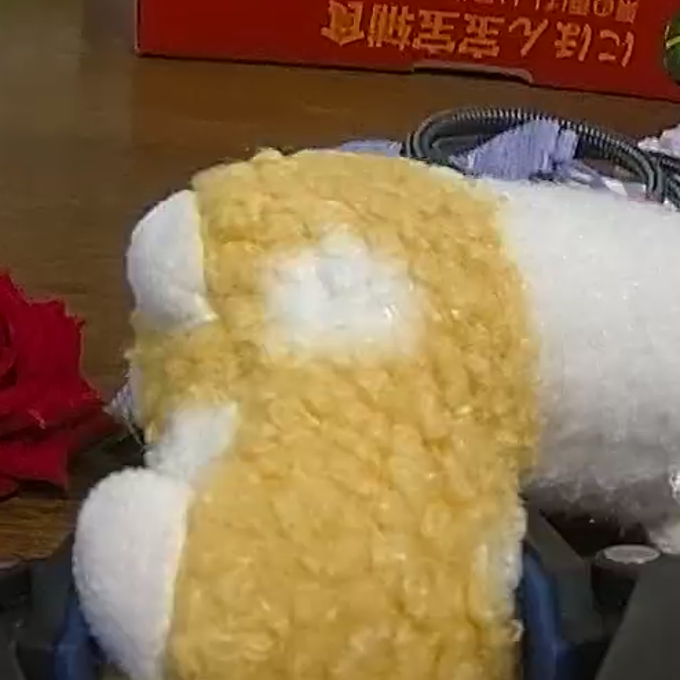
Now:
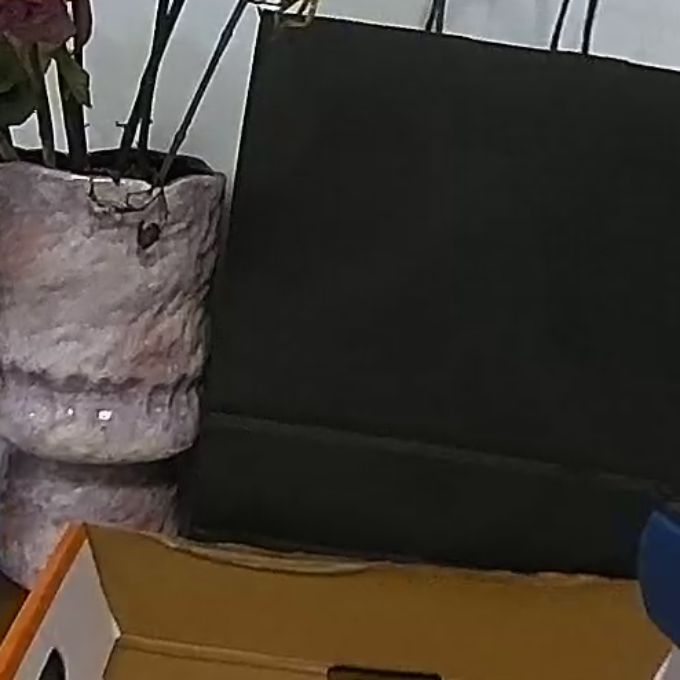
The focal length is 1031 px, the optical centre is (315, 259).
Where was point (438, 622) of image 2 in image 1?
out of view
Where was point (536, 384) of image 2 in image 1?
out of view
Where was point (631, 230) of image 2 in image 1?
out of view
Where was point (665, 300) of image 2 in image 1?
out of view
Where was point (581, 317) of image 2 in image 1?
out of view
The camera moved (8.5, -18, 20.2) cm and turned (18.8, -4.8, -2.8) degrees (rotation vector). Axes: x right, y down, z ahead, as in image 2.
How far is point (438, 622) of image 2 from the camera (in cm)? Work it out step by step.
In image 1: out of view, so can't triangulate
Depth ≈ 49.4 cm
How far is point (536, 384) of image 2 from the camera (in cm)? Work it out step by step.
In image 1: out of view, so can't triangulate
Depth ≈ 49.1 cm
